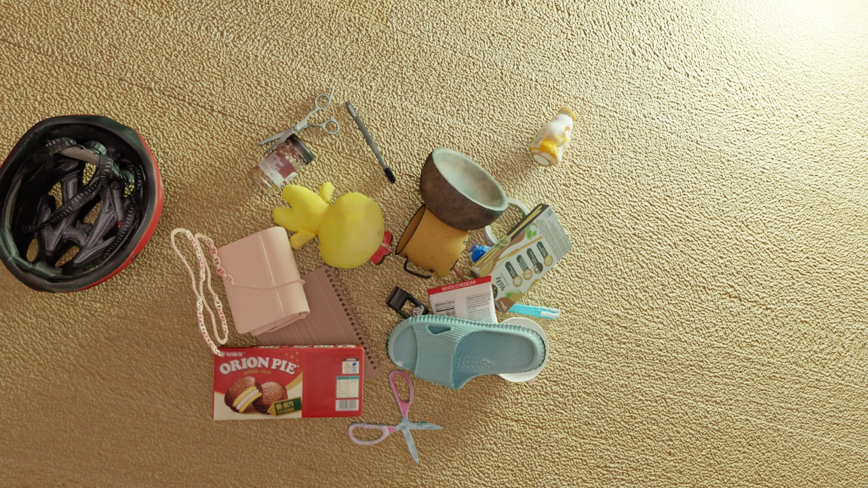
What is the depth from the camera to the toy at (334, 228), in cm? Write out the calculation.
Edge pixels: (272, 218), (383, 218)
Actual size across the line of sight: about 18.7 cm
Size in the image = 383 - 272 = 111 px
Focal length: about 620 px
Distance = focal length * actual size / size in the image = 620 * 18.7 / 111 = 104.5 cm
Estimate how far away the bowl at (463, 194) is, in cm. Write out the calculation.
Edge pixels: (427, 157), (500, 216)
Actual size across the line of sight: about 16.2 cm
Size in the image = sqrt((500 - 427)^2 + (216 - 157)^2) = 94 px
Distance = focal length * actual size / size in the image = 620 * 16.2 / 94 = 106.9 cm
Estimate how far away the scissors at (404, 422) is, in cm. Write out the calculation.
Edge pixels: (407, 374), (353, 442)
Actual size across the line of sight: about 15.2 cm
Size in the image = sqrt((407 - 353)^2 + (442 - 374)^2) = 87 px
Distance = focal length * actual size / size in the image = 620 * 15.2 / 87 = 108.3 cm
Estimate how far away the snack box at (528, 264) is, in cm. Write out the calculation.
Edge pixels: (477, 277), (551, 206)
Actual size across the line of sight: about 18.4 cm
Size in the image = sqrt((551 - 477)^2 + (277 - 206)^2) = 103 px
Distance = focal length * actual size / size in the image = 620 * 18.4 / 103 = 110.8 cm
